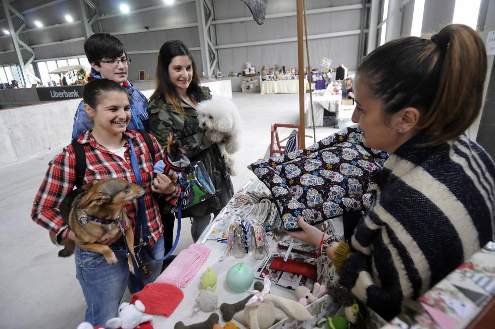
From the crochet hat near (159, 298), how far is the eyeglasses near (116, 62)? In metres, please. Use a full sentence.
Measured in 3D, the distance from the crochet hat near (159, 298) to the eyeglasses near (116, 62) is 1.09 m.
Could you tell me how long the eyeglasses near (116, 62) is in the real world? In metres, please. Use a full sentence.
From one end to the other, the eyeglasses near (116, 62) is roughly 0.15 m.
